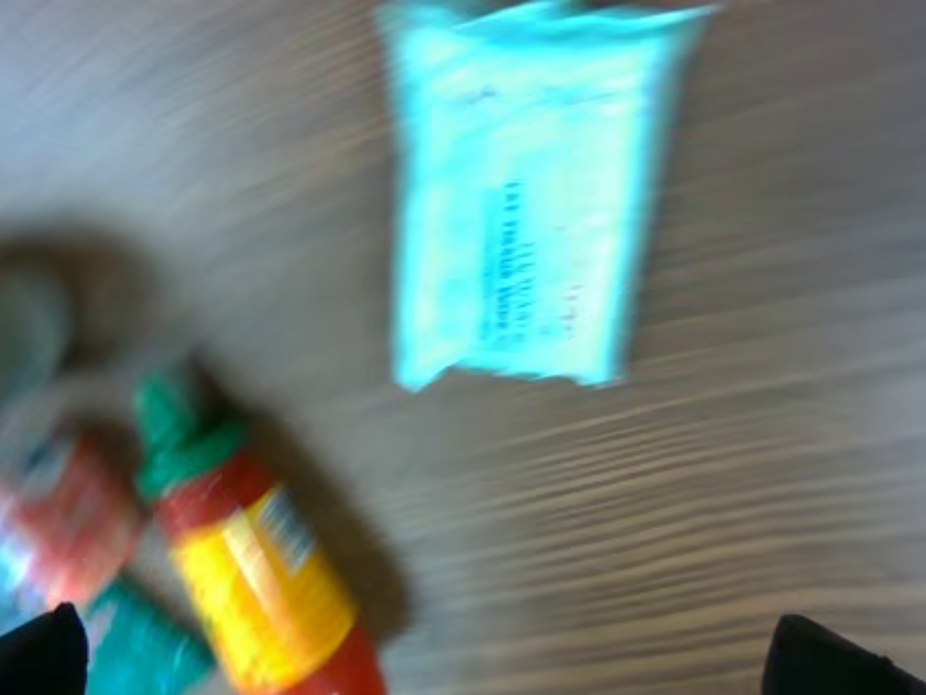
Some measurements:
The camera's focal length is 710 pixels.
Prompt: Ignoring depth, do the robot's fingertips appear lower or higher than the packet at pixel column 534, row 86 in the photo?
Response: lower

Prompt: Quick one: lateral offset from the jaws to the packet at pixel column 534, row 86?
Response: right by 0.031 meters

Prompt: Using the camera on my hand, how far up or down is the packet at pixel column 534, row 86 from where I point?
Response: up by 0.066 meters

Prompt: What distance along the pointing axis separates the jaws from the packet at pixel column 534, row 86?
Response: 0.153 meters

